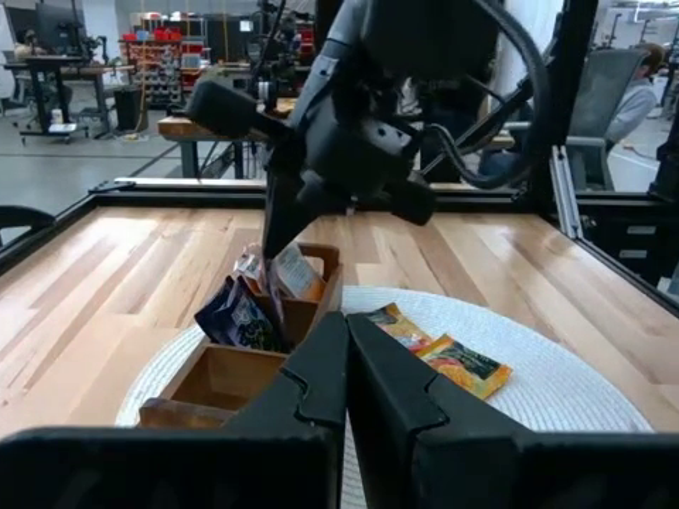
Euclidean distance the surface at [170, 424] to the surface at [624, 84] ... 172 cm
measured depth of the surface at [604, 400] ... 34 cm
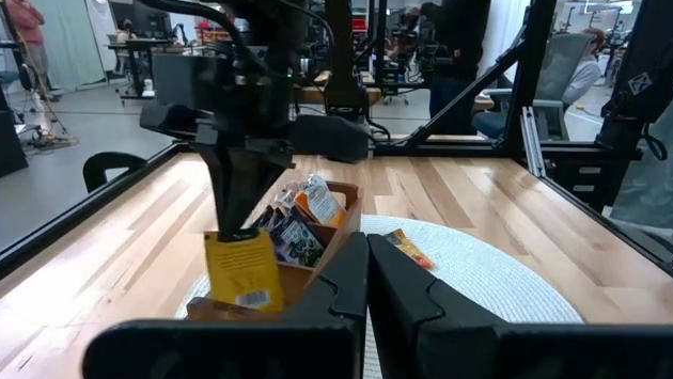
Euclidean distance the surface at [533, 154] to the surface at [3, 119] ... 386 cm
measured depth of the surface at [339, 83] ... 66 cm
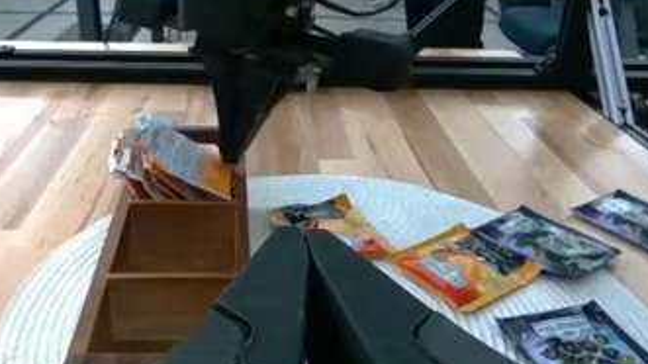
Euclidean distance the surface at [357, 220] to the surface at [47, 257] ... 21 cm
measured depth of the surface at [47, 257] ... 40 cm
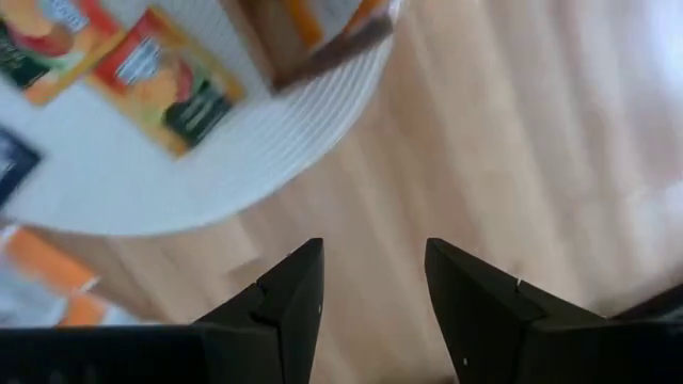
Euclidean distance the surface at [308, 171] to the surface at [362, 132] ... 5 cm
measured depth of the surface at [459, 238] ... 28 cm
